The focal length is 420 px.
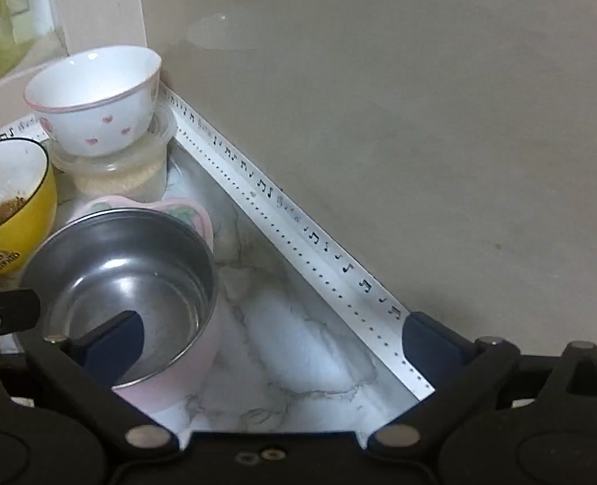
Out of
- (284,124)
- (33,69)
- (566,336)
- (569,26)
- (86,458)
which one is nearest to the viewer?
(86,458)

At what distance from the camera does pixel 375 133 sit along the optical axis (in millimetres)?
178

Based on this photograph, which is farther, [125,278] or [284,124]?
[125,278]

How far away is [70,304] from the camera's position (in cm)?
24.9

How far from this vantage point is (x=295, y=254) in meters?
0.264

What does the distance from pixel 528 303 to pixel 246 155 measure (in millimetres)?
212

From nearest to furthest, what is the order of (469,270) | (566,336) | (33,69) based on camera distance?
(566,336)
(469,270)
(33,69)

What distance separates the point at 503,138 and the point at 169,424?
0.236m

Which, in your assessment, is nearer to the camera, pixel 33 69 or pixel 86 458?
pixel 86 458

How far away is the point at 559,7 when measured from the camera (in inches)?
3.42

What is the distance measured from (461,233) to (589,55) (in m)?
0.090

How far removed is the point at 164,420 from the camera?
0.239 metres

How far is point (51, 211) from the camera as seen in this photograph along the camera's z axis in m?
0.296

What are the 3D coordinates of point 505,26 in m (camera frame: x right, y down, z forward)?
(0.063, -0.063, 0.104)

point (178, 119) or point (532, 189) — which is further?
point (178, 119)

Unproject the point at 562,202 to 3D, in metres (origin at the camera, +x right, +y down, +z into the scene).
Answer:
(0.085, -0.012, 0.117)

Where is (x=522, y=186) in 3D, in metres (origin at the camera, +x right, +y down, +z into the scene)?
(0.076, -0.018, 0.128)

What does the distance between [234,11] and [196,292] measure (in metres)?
0.169

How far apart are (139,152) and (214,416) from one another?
0.200 m

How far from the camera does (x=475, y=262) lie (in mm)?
163

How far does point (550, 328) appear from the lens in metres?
0.141

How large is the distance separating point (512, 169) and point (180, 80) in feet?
0.951

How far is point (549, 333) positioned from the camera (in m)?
0.143
